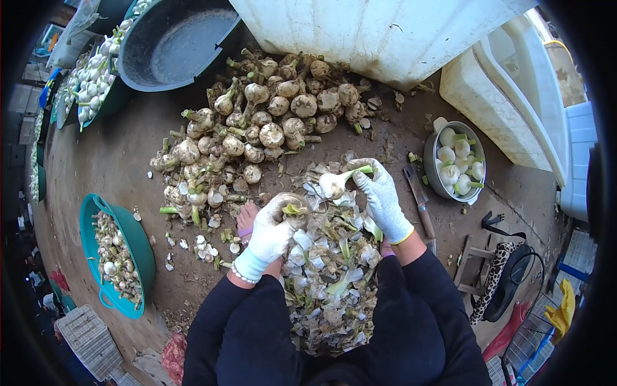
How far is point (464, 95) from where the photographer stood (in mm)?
372

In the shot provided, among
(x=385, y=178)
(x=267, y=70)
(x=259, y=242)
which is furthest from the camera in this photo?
(x=267, y=70)

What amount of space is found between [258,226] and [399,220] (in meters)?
0.226

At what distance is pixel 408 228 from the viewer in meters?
0.296

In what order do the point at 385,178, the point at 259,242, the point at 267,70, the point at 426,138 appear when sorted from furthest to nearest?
the point at 426,138
the point at 267,70
the point at 385,178
the point at 259,242

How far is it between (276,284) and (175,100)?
0.684 m

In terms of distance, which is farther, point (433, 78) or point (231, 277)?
point (433, 78)

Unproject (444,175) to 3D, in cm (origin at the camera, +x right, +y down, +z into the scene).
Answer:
(40.2, -4.7, 44.2)

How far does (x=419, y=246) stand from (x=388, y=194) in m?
0.109

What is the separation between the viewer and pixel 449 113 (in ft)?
1.563

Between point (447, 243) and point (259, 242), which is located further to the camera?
point (447, 243)

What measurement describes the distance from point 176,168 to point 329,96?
1.586 feet

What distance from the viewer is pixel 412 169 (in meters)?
0.508

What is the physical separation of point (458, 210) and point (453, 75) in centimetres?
43.2

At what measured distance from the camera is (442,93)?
1.479 ft

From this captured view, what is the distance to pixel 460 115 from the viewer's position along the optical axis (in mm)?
470

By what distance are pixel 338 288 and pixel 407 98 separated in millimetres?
603

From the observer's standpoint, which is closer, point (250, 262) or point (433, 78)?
point (250, 262)

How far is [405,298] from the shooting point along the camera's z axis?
258mm

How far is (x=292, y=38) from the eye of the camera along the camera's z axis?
1.232ft

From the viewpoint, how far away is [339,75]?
1.456ft

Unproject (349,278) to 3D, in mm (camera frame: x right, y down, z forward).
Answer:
(144, 251, 528)

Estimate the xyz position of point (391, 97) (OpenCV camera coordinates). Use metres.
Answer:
(0.274, -0.285, 0.498)
